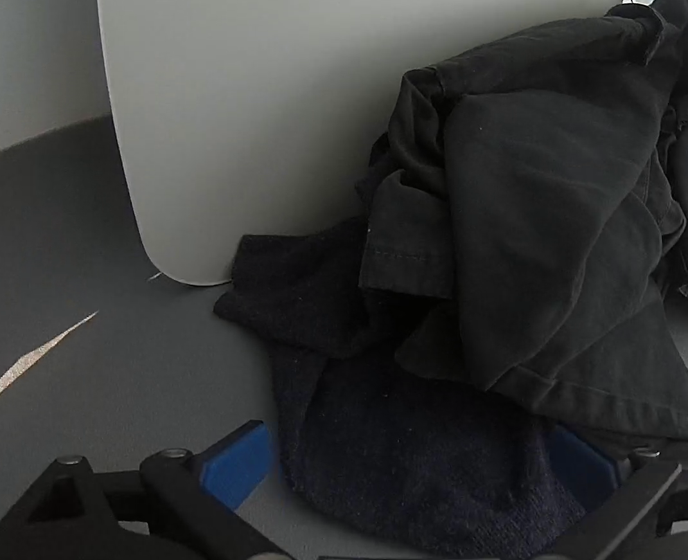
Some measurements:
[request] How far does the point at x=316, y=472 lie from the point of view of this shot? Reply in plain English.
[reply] The point at x=316, y=472 sits 23.2 centimetres from the camera.
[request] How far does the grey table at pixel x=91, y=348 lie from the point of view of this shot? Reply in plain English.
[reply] The grey table at pixel x=91, y=348 sits 29.2 centimetres from the camera.
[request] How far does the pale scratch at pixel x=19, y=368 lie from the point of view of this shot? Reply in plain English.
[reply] The pale scratch at pixel x=19, y=368 sits 27.7 centimetres from the camera.
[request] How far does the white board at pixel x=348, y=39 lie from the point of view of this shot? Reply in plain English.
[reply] The white board at pixel x=348, y=39 sits 26.5 centimetres from the camera.
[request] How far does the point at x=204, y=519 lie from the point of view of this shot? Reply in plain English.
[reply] The point at x=204, y=519 sits 7.3 centimetres from the camera.
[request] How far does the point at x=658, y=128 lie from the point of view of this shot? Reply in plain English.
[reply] The point at x=658, y=128 sits 25.2 centimetres from the camera.
